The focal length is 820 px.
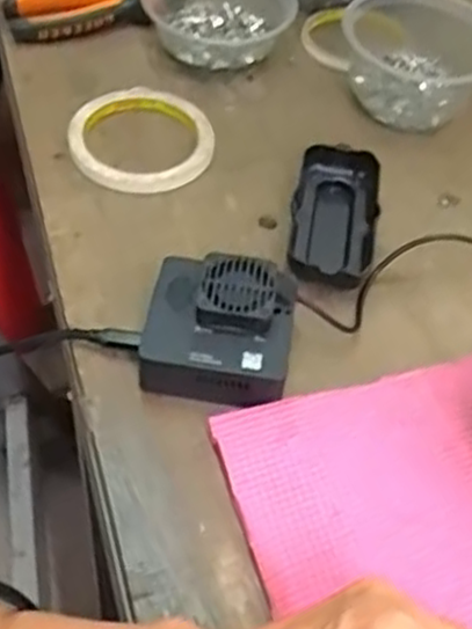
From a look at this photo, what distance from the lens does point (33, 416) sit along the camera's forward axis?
3.431 ft

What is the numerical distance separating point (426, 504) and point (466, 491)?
0.023 m

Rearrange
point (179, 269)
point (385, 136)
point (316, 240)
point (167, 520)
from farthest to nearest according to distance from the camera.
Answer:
point (385, 136)
point (316, 240)
point (179, 269)
point (167, 520)

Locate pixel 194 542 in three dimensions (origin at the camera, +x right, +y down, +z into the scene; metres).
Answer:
(-0.020, 0.108, 0.396)

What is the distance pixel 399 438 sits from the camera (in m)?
0.423

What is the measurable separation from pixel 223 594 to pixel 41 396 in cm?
68.4

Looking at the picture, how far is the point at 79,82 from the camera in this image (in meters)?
0.572

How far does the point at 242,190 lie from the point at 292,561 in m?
0.251

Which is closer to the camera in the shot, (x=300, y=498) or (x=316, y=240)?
(x=300, y=498)

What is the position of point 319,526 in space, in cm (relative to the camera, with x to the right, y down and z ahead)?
(4.0, 10.0, 39.4)

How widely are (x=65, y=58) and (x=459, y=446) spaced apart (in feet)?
1.298

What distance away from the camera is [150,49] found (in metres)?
0.619

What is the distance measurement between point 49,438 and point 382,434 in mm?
744

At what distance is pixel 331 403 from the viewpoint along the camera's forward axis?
43.1cm

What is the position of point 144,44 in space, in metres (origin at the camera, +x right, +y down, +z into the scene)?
(-0.071, -0.209, 0.619)

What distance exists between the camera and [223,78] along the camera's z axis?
0.602 meters

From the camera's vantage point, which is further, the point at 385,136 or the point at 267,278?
the point at 385,136

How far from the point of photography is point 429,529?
0.396 m

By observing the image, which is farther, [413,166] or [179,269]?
[413,166]

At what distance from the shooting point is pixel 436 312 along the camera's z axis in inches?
19.59

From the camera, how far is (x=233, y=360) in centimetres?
42.1

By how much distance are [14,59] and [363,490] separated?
15.80 inches

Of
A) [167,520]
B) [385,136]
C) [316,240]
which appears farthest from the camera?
[385,136]
